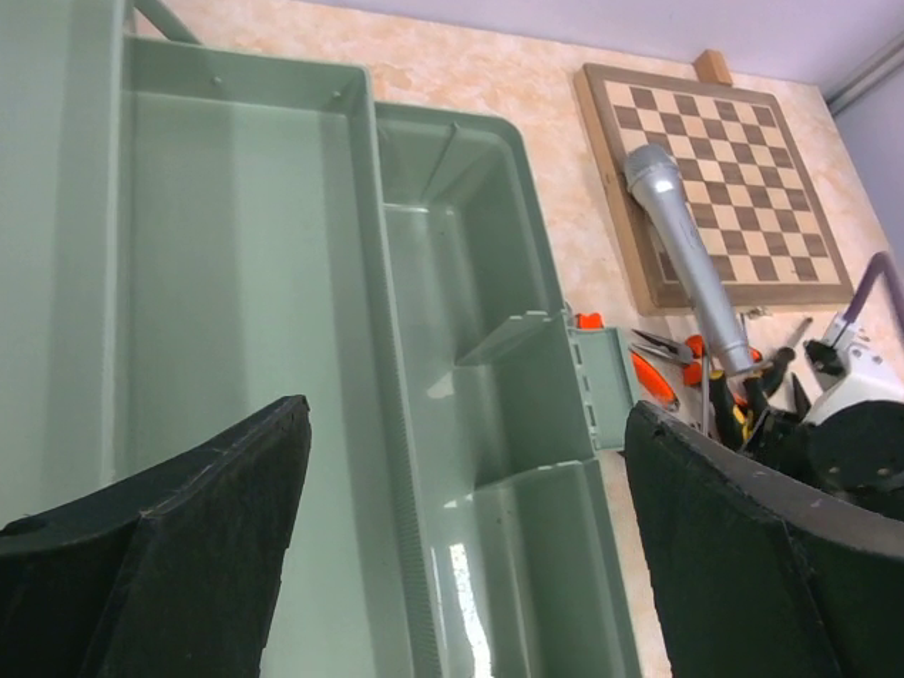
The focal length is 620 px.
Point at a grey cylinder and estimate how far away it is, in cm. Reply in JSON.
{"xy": [649, 168], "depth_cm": 57.6}
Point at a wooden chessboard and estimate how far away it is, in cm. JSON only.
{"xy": [716, 126], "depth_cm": 70.6}
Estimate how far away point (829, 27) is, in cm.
76.0
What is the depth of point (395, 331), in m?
0.309
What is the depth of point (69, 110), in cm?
26.3
